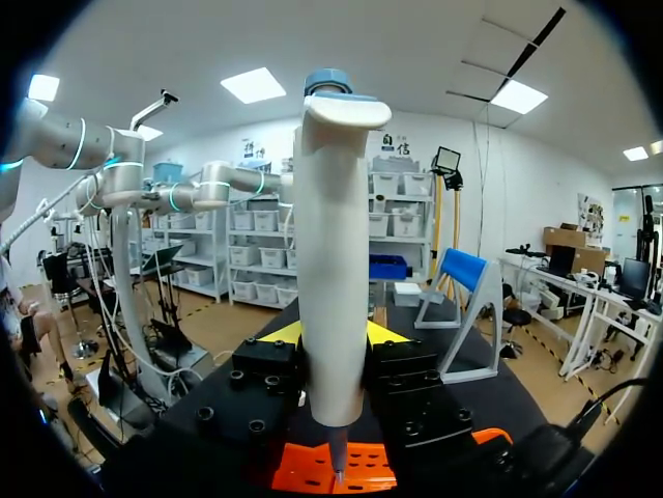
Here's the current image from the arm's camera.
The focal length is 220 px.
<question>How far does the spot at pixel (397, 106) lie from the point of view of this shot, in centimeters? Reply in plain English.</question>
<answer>Relative to the camera, the spot at pixel (397, 106) sits at a depth of 236.2 cm.</answer>
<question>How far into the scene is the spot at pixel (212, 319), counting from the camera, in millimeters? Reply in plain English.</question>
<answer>From the viewpoint of this photo, the spot at pixel (212, 319) is 2084 mm away.</answer>
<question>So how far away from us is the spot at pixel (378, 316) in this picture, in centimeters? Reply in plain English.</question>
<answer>The z-distance from the camera to the spot at pixel (378, 316) is 53.3 cm.</answer>
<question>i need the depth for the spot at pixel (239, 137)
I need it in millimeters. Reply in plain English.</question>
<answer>Relative to the camera, the spot at pixel (239, 137) sits at a depth of 2917 mm.</answer>
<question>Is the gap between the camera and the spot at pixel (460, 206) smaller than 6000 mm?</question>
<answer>Yes.</answer>
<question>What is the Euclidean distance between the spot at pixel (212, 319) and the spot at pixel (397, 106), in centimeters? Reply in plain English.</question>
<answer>Taking depth into account, the spot at pixel (212, 319) and the spot at pixel (397, 106) are 343.1 cm apart.</answer>
